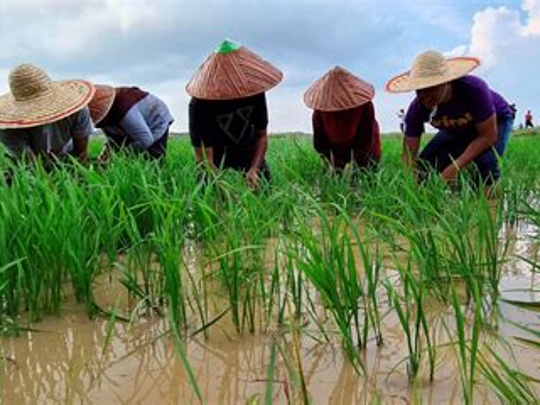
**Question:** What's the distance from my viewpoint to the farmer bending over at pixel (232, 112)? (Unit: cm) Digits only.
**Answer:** 360.1

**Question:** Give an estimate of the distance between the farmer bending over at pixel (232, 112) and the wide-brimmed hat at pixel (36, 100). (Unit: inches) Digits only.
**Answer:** 32.8

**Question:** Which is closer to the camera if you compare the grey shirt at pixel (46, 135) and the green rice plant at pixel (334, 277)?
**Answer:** green rice plant

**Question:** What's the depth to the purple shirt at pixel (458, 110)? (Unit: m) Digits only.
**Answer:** 3.518

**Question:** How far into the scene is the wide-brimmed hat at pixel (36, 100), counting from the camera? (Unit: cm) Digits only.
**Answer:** 325.0

